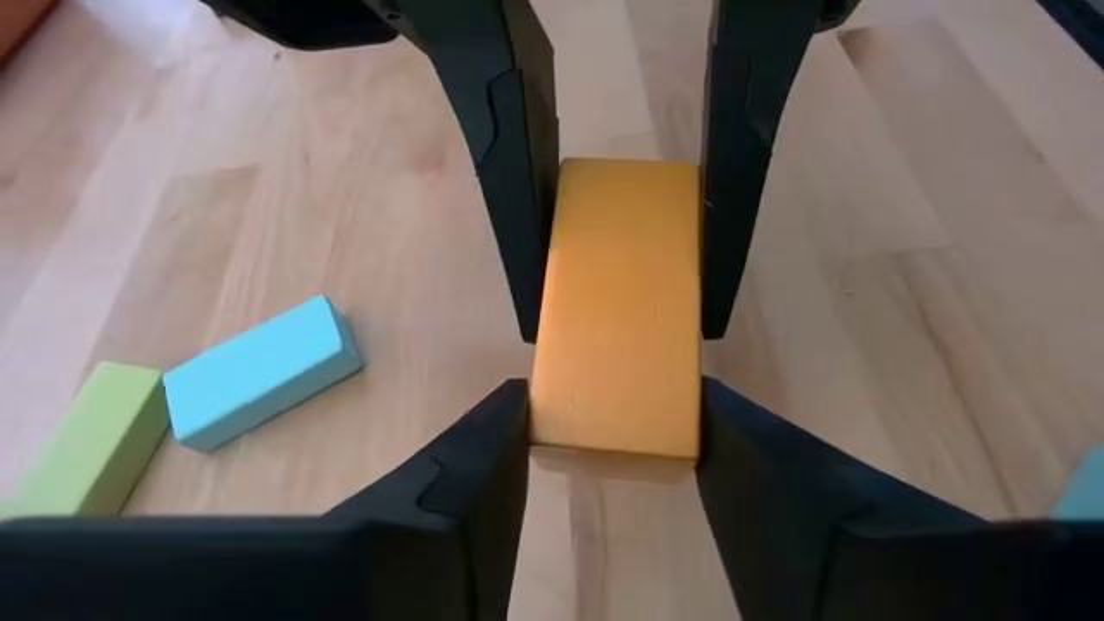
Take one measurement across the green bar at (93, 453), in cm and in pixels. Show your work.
Real size ≈ 3.2 cm
Endpoints: (58, 428), (137, 484)
Size in pixels = √((137 − 58)² + (484 − 428)²) = 97 px
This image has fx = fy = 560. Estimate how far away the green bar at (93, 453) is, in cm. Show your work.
Depth = focal length × real size / size in pixels = 560 × 3.2 / 97 = 18.5 cm
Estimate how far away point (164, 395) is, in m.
0.195
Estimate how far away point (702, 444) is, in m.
0.094
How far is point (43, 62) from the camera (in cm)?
35.7
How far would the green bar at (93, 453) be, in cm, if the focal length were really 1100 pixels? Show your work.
Depth = focal length × real size / size in pixels = 1100 × 3.2 / 97 = 36.3 cm
